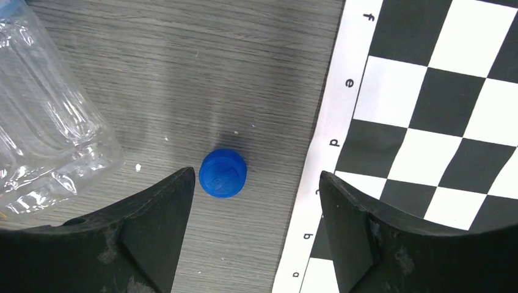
Euclidean distance to the chessboard at pixel (416,135) from fingertips ... 11 centimeters
gap fingertips the bottle at pixel (62,152) ... 11 centimeters
L/R of the blue cap at pixel (223,165) w.r.t. gripper ... left
